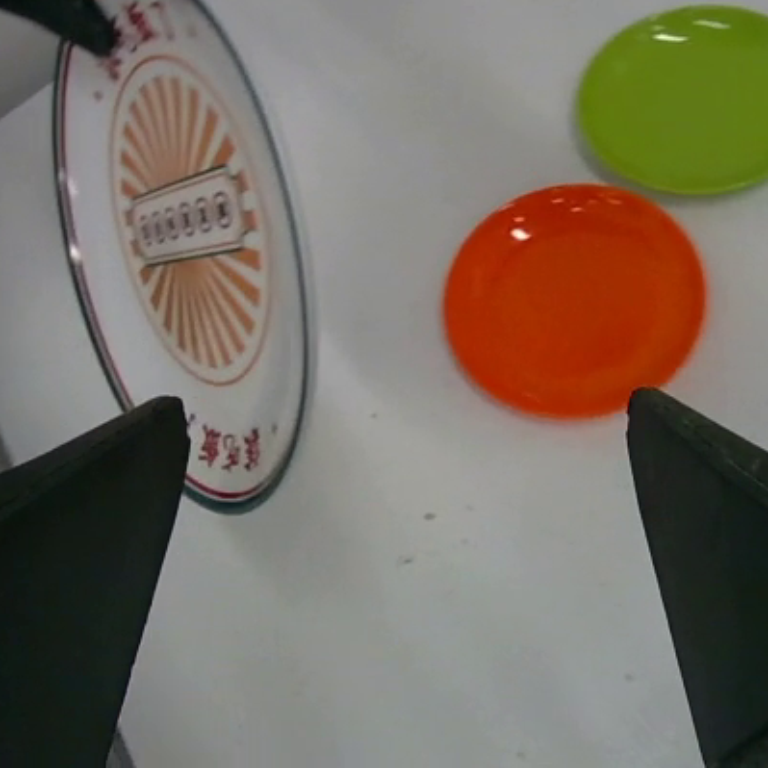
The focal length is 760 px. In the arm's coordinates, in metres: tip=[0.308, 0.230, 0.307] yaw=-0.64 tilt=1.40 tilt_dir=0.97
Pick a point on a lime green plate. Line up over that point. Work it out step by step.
Lime green plate: pixel (705, 95)
Where the gripper would land: (544, 614)
Gap right in the image ≈ 0.130 m
Gap up in the image ≈ 0.305 m
Image right, in the arm's axes = (cos(yaw), sin(yaw)) = (cos(-0.64), sin(-0.64)) = (0.802, -0.597)
Image up, in the arm's axes = (-sin(yaw), cos(yaw)) = (0.597, 0.802)
Move = gap right · image right + gap up · image up = 0.130 · (0.802, -0.597) + 0.305 · (0.597, 0.802) = (0.286, 0.167) m
New position = tip + move = (0.308, 0.230) + (0.286, 0.167) = (0.594, 0.397) m
Length of the move = √(0.286² + 0.167²) = 0.331 m
Lined up before the move (within 0.02 m)? 0.331 ≥ 0.02, so no
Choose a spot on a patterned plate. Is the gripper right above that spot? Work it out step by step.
Patterned plate: pixel (179, 214)
Where the gripper would land: (544, 614)
Gap right in the image ≈ -0.090 m
Gap up in the image ≈ 0.095 m
Image right, in the arm's axes = (cos(yaw), sin(yaw)) = (cos(-0.64), sin(-0.64)) = (0.802, -0.597)
Image up, in the arm's axes = (-sin(yaw), cos(yaw)) = (0.597, 0.802)
Move = gap right · image right + gap up · image up = -0.090 · (0.802, -0.597) + 0.095 · (0.597, 0.802) = (-0.015, 0.130) m
New position = tip + move = (0.308, 0.230) + (-0.015, 0.130) = (0.293, 0.360) m
Length of the move = √((-0.015)² + 0.130²) = 0.131 m
Lined up (within 0.02 m)? 0.131 ≥ 0.02, so no
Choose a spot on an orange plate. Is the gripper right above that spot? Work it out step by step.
Orange plate: pixel (572, 307)
Where the gripper would land: (544, 614)
Gap right in the image ≈ 0.031 m
Gap up in the image ≈ 0.166 m
Image right, in the arm's axes = (cos(yaw), sin(yaw)) = (cos(-0.64), sin(-0.64)) = (0.802, -0.597)
Image up, in the arm's axes = (-sin(yaw), cos(yaw)) = (0.597, 0.802)
Move = gap right · image right + gap up · image up = 0.031 · (0.802, -0.597) + 0.166 · (0.597, 0.802) = (0.124, 0.115) m
New position = tip + move = (0.308, 0.230) + (0.124, 0.115) = (0.432, 0.345) m
Length of the move = √(0.124² + 0.115²) = 0.169 m
Lined up (within 0.02 m)? 0.169 ≥ 0.02, so no
